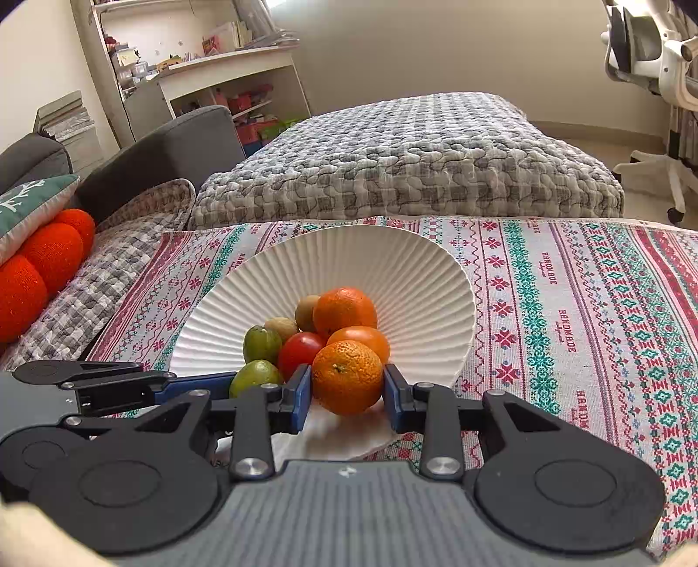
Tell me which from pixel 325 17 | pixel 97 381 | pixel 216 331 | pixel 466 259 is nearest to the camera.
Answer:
pixel 97 381

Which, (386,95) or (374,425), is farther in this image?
(386,95)

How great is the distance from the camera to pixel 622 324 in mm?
174

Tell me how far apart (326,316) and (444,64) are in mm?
1755

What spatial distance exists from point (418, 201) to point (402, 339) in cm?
19.7

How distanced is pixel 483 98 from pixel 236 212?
0.541 m

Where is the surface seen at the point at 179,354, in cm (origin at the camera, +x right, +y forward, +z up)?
(-12.3, 21.5, -4.3)

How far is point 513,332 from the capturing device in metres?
0.201

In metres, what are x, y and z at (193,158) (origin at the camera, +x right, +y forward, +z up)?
(-0.267, 0.489, 0.242)

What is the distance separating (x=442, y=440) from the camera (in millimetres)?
66

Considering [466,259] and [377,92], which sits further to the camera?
[377,92]

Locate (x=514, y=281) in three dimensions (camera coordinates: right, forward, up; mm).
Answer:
(136, 237, 12)

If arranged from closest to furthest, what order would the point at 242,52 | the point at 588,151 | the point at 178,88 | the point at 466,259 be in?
the point at 466,259 < the point at 178,88 < the point at 242,52 < the point at 588,151

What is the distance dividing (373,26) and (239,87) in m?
0.835

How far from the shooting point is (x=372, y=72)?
147.1 cm

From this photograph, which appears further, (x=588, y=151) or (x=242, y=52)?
(x=588, y=151)

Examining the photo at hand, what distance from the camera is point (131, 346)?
0.296 metres

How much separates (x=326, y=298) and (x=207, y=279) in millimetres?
191

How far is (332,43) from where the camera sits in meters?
1.395

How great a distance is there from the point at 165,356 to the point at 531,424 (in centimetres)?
29.7

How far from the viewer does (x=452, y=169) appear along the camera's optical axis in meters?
0.323

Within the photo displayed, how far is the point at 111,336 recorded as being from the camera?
1.027ft

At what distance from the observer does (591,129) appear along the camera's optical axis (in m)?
1.248
